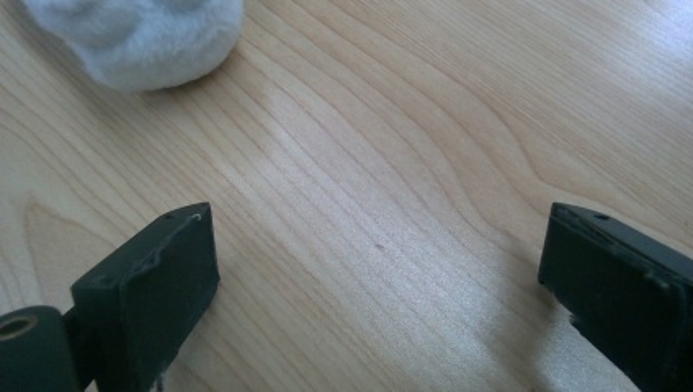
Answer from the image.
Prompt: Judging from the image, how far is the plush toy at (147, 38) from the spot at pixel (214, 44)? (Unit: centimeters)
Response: 2.0 cm or so.

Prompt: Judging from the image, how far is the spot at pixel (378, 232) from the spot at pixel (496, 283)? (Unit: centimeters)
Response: 3.6 cm or so.

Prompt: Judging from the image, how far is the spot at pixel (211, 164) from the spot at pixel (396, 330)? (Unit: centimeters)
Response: 7.7 cm or so.

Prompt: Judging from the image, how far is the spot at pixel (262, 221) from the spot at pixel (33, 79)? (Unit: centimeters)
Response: 10.8 cm or so.

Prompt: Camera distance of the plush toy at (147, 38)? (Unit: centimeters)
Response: I'd say 10.0 cm.

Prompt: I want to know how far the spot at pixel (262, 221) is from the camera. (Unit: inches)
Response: The spot at pixel (262, 221) sits about 4.2 in away.

